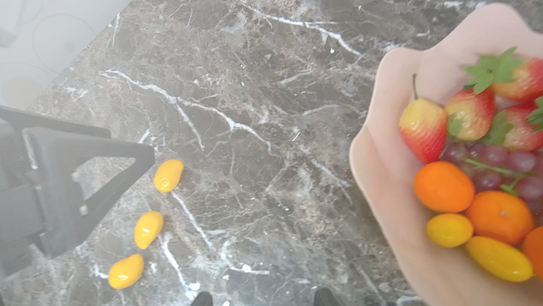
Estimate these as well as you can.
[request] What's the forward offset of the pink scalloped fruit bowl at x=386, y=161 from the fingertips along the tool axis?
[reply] ~13.7 cm
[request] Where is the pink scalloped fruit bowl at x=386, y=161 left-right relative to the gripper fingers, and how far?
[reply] 11.4 cm to the right
